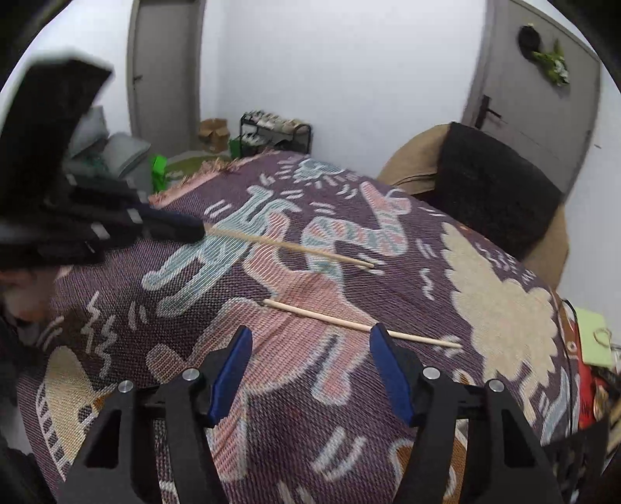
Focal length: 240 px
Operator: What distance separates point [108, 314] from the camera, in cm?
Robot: The camera is 16.7 cm from point [108, 314].
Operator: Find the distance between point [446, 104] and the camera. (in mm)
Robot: Approximately 1022 mm.
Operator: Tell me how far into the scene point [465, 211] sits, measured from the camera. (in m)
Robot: Somewhere near 0.392 m.
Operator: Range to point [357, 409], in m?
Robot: Roughly 0.150 m from the viewpoint.
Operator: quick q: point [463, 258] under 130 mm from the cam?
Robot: nope
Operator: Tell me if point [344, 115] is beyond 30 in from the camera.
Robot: yep
